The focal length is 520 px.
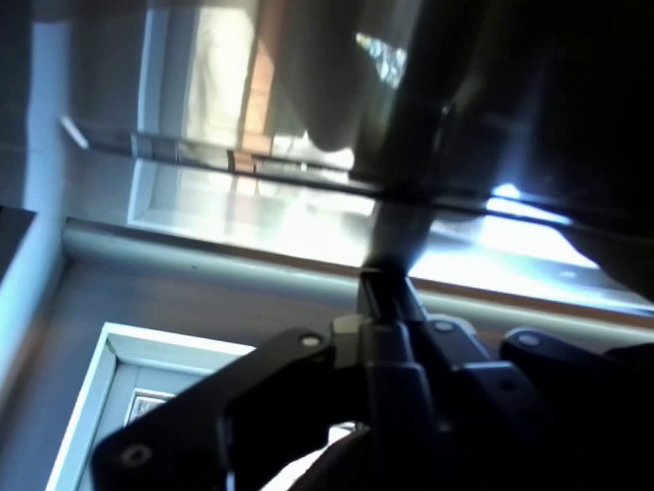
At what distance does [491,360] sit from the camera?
112 mm

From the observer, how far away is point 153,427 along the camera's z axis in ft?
0.294

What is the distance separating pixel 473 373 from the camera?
103mm

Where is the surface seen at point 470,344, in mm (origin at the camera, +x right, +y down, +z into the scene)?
(33, 23, 124)

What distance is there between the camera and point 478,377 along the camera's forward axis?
10.2 cm

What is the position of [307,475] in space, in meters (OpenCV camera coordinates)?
(-0.003, 0.038, 0.085)

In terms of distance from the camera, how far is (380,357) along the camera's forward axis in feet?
0.367

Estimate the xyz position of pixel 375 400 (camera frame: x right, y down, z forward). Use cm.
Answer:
(0.9, 2.8, 9.4)

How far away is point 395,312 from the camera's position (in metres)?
0.140

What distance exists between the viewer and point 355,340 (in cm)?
13.1

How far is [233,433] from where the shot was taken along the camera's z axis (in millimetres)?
95

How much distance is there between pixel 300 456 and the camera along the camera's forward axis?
0.383 feet
